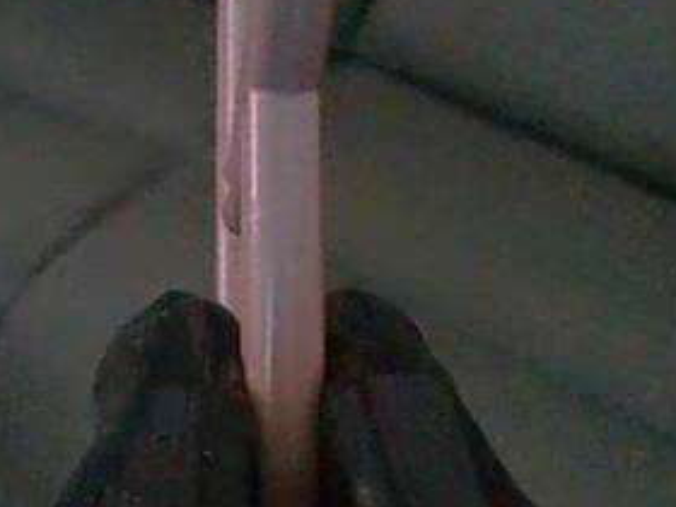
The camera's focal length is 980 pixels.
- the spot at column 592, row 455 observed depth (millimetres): 573
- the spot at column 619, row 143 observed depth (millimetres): 878
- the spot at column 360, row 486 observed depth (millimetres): 66
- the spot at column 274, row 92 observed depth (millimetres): 82
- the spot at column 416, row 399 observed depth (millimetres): 73
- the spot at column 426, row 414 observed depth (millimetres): 72
